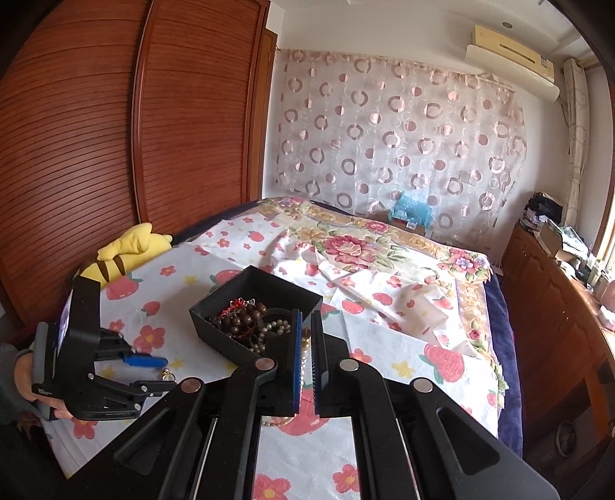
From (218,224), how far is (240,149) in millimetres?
518

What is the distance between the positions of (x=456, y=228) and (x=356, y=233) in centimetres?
111.7

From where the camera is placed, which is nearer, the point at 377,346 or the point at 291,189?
the point at 377,346

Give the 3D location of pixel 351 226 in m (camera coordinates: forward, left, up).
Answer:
(1.358, -0.265, 0.191)

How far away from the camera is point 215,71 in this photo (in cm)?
80.6

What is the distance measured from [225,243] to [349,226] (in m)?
0.724

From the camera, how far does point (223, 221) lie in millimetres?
1067

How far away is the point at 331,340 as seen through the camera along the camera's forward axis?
3.84 inches

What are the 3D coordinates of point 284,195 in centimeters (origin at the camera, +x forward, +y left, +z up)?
(237.0, 22.7, 65.7)

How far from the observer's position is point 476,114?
1258 millimetres

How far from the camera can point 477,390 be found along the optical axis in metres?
0.239

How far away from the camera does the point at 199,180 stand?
3.413 feet

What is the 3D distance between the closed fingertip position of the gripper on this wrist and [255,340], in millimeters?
188

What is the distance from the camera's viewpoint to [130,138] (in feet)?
2.104

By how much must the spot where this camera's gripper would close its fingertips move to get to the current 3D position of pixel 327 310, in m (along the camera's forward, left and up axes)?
(0.246, -0.033, -0.046)

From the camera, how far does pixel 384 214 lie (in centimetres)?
203.6

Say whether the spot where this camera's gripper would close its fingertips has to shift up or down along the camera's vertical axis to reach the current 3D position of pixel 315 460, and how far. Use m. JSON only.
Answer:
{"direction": "down", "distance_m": 0.169}

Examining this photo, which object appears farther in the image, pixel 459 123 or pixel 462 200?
pixel 462 200

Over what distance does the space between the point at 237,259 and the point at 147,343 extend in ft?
2.119

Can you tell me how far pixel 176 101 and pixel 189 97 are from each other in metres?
0.077

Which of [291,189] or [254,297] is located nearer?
[254,297]

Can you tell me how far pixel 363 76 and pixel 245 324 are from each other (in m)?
2.122

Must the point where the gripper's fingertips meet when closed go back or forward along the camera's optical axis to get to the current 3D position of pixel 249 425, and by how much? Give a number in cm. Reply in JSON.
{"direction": "back", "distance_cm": 7.6}

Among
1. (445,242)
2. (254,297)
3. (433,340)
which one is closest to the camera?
(254,297)

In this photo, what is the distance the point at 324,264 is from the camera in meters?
0.964

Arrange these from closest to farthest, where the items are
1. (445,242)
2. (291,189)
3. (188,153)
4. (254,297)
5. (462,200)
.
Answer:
(254,297) < (188,153) < (462,200) < (445,242) < (291,189)

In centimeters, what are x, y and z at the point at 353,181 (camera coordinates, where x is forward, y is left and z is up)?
(201.7, -41.8, 69.6)
